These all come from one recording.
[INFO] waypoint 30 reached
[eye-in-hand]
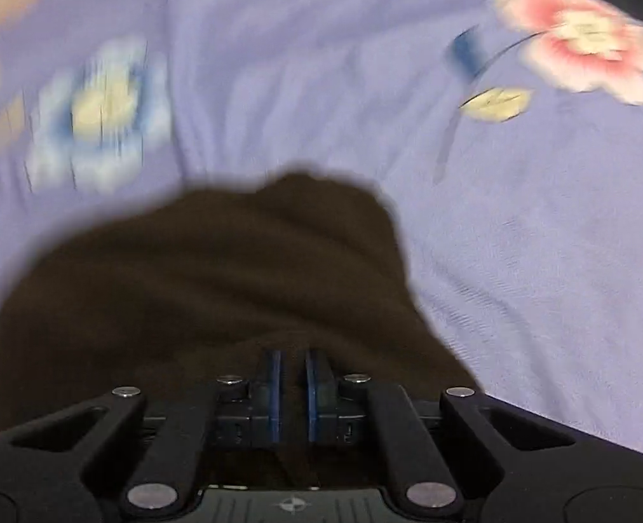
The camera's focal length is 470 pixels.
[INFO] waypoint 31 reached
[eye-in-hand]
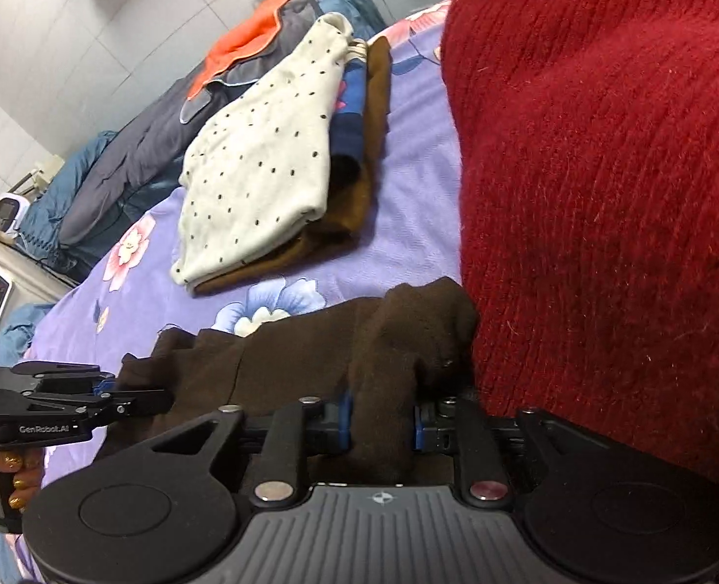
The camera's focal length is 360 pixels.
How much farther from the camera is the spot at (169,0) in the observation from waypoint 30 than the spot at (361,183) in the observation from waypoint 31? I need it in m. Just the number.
0.113
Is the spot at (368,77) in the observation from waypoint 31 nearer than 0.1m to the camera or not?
no
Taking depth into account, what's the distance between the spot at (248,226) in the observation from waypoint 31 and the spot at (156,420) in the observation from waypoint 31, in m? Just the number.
0.152
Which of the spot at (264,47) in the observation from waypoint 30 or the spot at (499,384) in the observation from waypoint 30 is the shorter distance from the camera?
spot at (499,384) in the observation from waypoint 30
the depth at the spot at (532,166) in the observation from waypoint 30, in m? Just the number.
0.242
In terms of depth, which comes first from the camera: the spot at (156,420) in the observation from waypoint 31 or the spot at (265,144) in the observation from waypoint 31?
spot at (156,420) in the observation from waypoint 31
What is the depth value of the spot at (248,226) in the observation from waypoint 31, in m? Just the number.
0.257
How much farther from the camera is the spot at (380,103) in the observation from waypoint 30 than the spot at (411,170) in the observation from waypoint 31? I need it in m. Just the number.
0.046
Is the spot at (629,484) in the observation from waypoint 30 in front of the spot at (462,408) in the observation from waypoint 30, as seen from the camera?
yes
